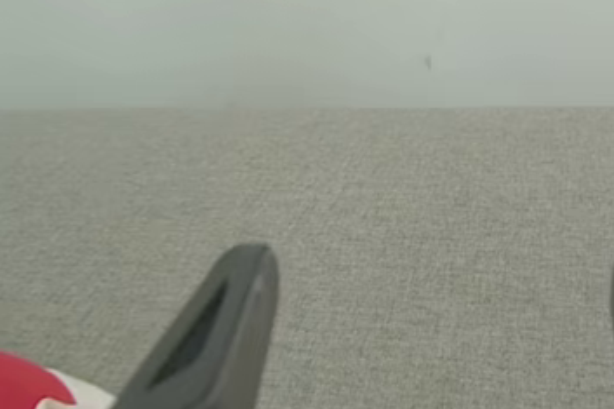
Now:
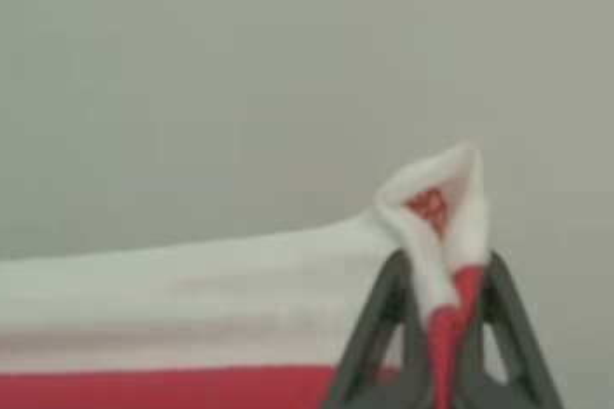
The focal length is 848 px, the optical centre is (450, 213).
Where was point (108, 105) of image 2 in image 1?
out of view
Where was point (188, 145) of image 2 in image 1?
out of view
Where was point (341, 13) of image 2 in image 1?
out of view
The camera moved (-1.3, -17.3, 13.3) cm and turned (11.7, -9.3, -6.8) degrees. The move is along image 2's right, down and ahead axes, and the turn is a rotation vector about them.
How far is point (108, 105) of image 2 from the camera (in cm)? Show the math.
In image 1: out of view, so can't triangulate
Depth ≈ 57.6 cm
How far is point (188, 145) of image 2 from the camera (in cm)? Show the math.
In image 1: out of view, so can't triangulate
Depth ≈ 56.6 cm
